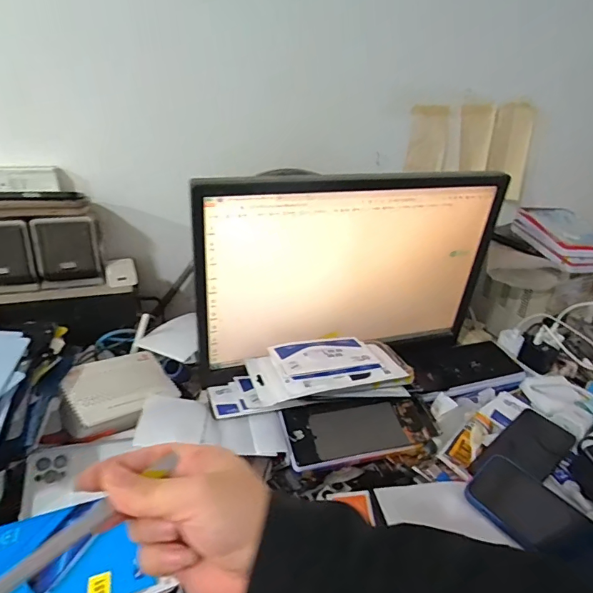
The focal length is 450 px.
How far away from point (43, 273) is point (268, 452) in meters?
0.412

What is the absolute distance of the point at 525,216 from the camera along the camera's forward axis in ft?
2.875

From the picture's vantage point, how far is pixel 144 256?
2.513 feet

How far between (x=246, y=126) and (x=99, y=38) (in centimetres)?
31.3

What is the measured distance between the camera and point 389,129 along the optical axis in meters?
0.805

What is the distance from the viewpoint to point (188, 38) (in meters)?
0.881

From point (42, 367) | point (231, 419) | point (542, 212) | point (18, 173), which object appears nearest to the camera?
point (42, 367)

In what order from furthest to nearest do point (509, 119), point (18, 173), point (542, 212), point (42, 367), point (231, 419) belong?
point (542, 212) → point (509, 119) → point (18, 173) → point (231, 419) → point (42, 367)

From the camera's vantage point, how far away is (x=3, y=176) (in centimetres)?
64.4

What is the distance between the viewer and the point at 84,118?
3.039 ft

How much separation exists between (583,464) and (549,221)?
51.3 centimetres

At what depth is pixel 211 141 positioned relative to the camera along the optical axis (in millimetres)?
1001

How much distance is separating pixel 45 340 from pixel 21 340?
29 mm

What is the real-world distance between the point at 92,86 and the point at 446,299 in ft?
2.603

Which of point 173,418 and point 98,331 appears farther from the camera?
point 98,331

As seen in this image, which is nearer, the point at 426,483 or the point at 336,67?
the point at 426,483

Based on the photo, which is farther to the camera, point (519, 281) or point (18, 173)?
point (519, 281)

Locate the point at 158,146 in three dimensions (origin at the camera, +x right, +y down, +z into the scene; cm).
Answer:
(-29.8, -32.6, 97.6)

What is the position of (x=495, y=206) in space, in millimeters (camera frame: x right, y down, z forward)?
(278, -125, 629)

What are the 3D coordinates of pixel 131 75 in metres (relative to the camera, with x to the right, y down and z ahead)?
(-0.326, -0.438, 0.890)

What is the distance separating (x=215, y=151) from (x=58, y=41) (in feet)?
1.130

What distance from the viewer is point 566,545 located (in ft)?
1.697

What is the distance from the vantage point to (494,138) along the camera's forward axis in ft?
2.803
